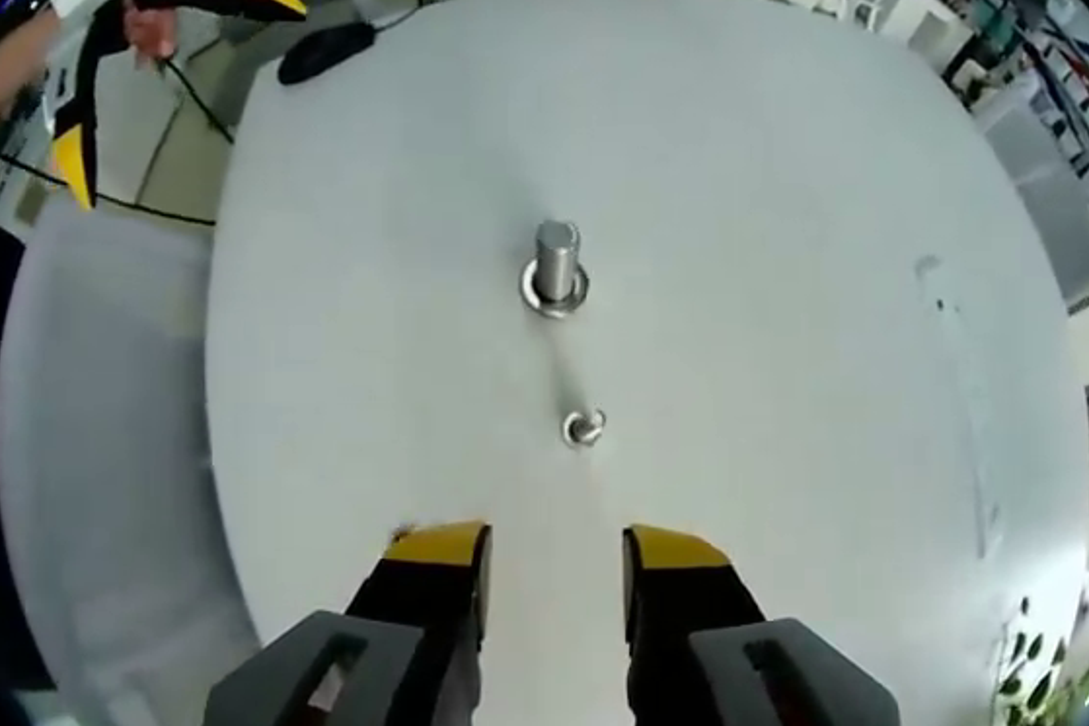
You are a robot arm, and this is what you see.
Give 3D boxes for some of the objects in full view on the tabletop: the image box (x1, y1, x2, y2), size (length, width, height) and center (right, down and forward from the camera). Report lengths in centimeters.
silver metal bolt: [520, 220, 588, 319]; [3.5, 2.7, 6.7]; [0.3, -4.2, 20.0] cm

